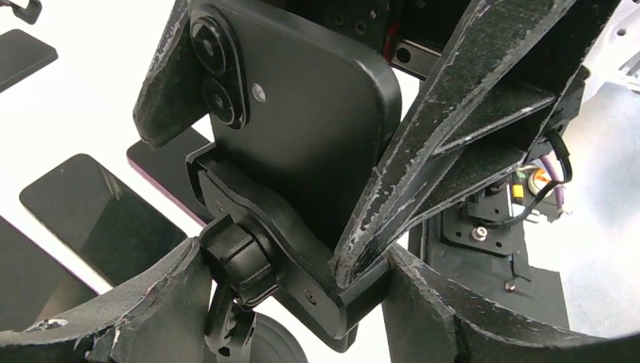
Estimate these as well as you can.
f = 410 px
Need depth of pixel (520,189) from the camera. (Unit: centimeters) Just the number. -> 46.0
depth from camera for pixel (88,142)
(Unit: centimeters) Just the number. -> 39.5
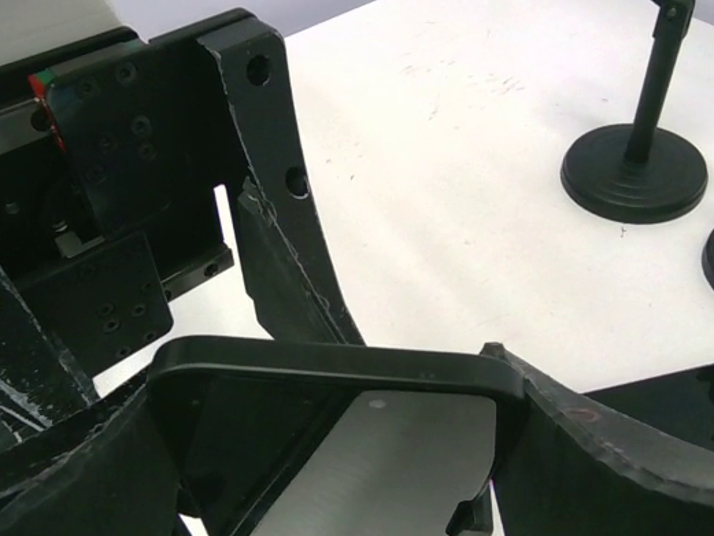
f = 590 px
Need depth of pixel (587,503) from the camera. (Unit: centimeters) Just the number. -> 8.6
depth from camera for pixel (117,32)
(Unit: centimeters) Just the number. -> 15.9
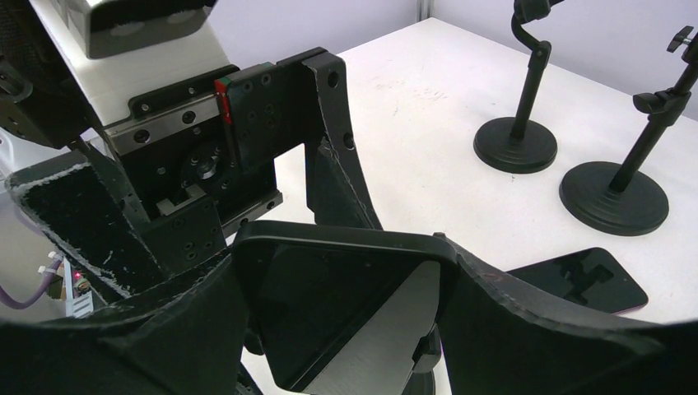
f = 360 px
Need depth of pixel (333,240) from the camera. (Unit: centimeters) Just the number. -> 10.4
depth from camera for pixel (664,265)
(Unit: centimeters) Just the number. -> 37.2
